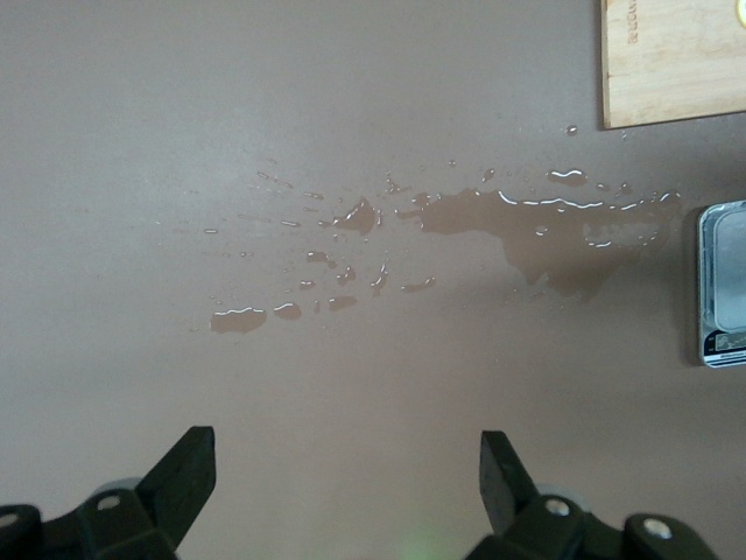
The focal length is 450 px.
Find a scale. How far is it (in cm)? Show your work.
Location: (723, 285)
Opposite edges: (721, 204), (721, 366)
Span in pixels = 366 - 204 = 162 px
True span ~ 20.3 cm
Depth = focal length * true span / span in pixels = 450 * 20.3 / 162 = 56.4 cm
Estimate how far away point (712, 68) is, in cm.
48.7
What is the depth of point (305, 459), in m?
0.614
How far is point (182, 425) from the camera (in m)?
0.605
